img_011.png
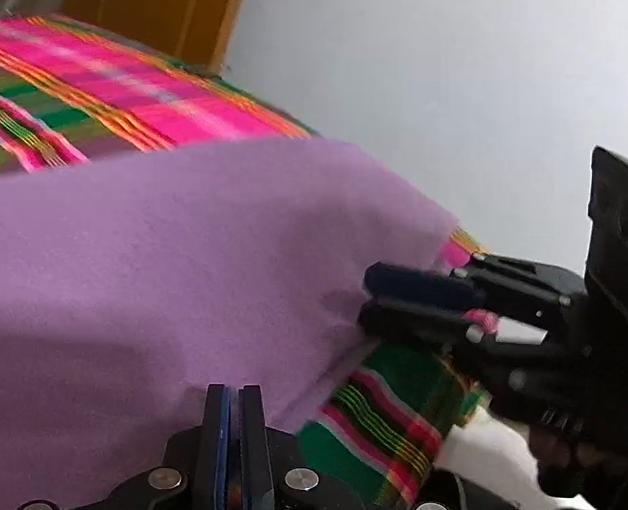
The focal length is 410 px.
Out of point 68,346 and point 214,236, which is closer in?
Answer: Point 68,346
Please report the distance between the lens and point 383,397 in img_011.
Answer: 170 mm
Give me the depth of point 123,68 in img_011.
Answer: 368 mm
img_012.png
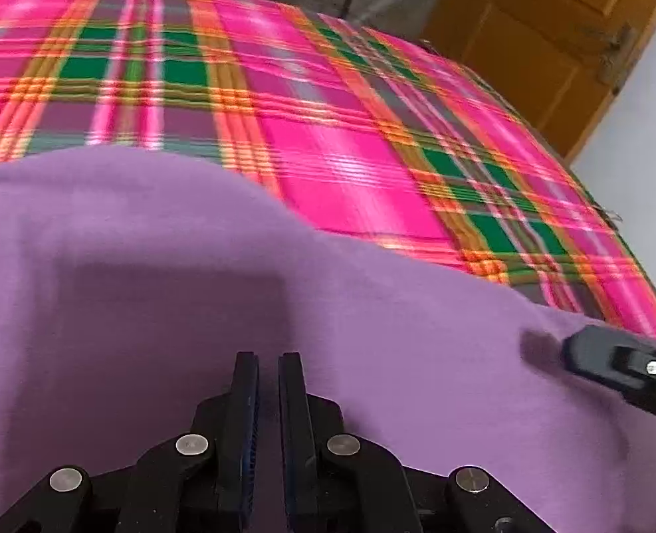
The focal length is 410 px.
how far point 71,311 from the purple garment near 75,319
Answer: 4 mm
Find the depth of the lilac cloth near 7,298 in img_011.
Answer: 115 mm
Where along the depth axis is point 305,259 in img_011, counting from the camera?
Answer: 208 mm
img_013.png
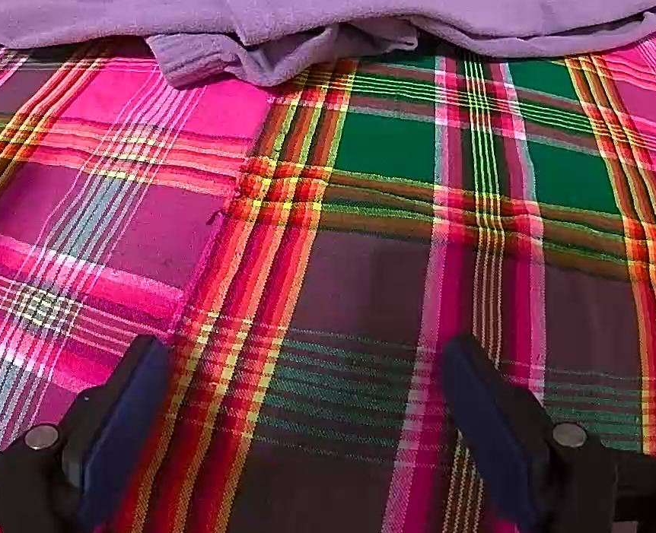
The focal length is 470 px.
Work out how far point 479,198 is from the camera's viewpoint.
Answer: 158 mm
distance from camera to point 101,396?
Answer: 83 mm
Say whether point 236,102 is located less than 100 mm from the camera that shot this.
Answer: Nope
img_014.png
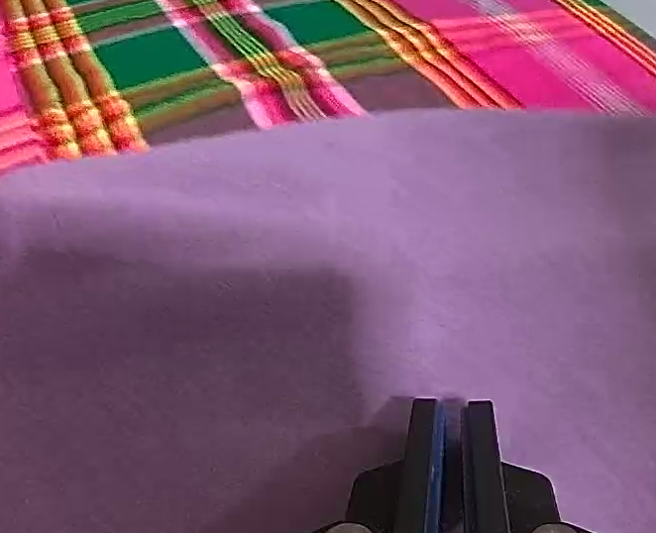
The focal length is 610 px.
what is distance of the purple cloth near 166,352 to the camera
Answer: 124 mm
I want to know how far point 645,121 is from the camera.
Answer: 218 mm
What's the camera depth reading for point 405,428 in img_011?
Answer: 163 mm
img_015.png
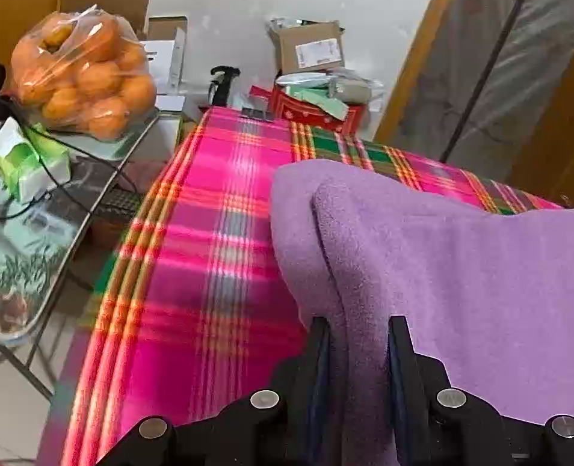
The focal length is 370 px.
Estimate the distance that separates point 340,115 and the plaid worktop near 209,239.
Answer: 817 mm
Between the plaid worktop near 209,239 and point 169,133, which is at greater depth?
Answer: Point 169,133
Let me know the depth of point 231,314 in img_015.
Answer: 249 mm
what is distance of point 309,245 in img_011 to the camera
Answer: 217 mm
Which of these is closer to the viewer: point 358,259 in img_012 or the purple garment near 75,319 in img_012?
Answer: The purple garment near 75,319 in img_012
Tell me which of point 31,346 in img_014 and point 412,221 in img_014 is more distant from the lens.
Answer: Point 412,221 in img_014
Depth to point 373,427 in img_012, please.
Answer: 133 mm
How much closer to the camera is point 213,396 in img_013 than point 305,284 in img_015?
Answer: 32 mm
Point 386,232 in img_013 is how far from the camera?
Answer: 149 mm
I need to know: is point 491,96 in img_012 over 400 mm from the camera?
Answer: Yep
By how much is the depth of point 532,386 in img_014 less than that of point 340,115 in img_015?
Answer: 876 mm
